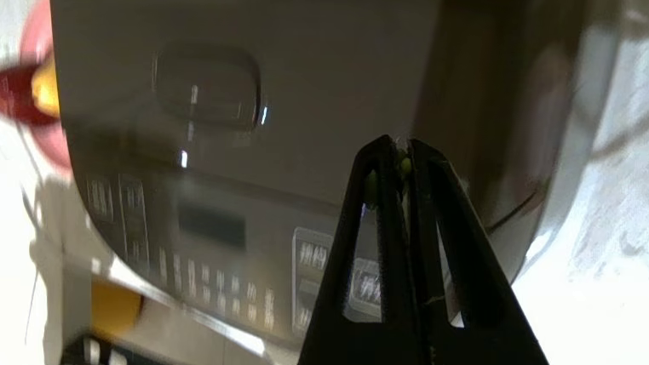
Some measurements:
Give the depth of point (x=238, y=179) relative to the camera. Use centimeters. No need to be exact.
About 23 cm
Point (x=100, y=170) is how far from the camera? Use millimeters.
About 287 mm
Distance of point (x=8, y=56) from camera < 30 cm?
No
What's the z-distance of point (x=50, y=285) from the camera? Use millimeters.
About 696 mm
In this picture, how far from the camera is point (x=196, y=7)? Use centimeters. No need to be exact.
About 22 cm
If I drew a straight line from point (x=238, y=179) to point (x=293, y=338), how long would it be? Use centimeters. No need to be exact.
About 7 cm
